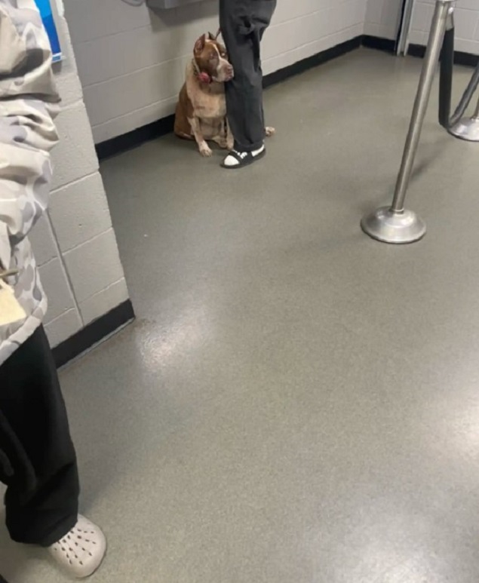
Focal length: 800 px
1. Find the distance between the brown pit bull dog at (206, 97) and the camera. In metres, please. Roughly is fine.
4.1
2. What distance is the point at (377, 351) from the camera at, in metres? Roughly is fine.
3.2
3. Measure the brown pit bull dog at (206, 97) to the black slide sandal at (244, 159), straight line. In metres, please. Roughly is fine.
0.4
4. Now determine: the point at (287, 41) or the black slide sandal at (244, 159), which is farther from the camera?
point at (287, 41)
